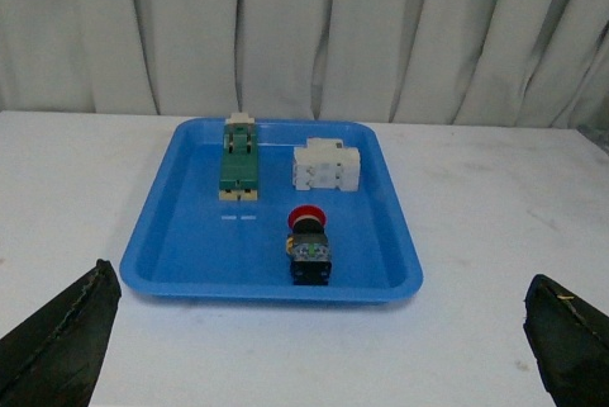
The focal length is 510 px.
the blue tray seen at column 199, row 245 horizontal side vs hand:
left
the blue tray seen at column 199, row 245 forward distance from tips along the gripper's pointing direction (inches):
12.7
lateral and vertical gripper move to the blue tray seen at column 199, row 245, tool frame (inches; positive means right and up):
-3.0, -10.1
